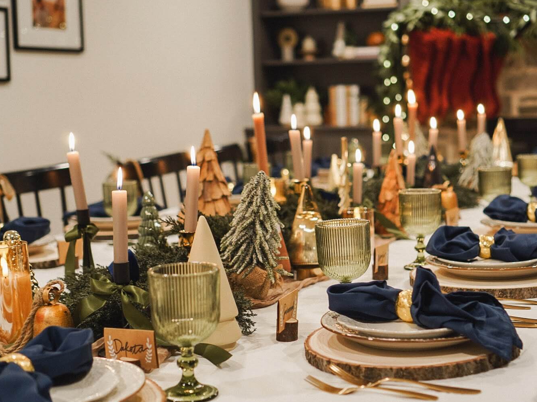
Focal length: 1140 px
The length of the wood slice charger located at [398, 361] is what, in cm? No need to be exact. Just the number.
29
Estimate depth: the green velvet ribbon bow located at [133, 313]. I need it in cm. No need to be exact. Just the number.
171
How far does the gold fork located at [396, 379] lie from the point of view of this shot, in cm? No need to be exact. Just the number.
155
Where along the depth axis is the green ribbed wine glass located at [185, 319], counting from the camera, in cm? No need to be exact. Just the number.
147
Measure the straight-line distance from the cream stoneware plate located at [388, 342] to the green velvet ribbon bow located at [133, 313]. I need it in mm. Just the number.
389
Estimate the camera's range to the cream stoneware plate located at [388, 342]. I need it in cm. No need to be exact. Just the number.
161
